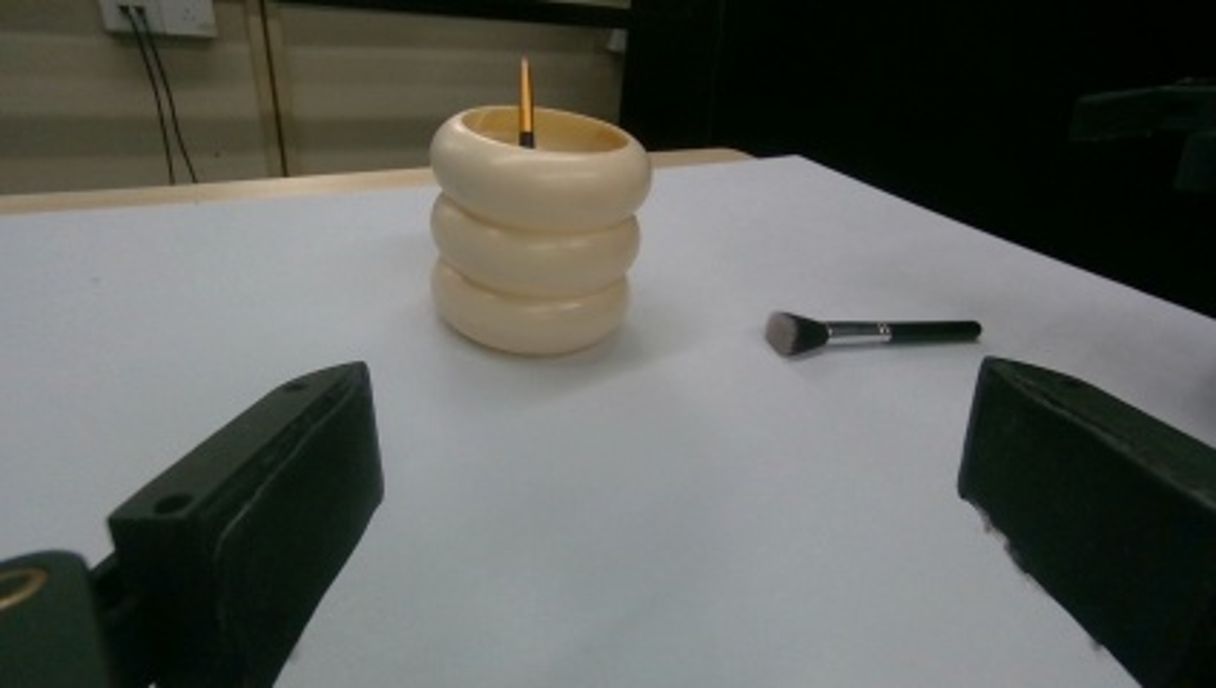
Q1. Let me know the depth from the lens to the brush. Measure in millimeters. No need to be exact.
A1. 357 millimetres

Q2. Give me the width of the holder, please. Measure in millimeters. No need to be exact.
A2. 94 millimetres

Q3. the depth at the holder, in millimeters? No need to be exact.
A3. 265 millimetres

